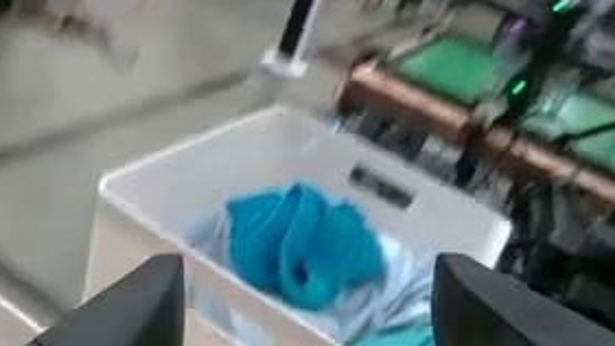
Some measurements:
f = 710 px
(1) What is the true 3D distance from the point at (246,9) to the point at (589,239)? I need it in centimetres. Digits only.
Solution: 471.3
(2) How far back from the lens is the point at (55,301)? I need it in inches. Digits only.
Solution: 79.6
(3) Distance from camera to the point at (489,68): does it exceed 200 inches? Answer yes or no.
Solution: no
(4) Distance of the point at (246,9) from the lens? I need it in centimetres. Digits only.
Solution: 517.8
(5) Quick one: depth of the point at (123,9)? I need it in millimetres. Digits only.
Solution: 4434
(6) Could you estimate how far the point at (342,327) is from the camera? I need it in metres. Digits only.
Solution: 0.646
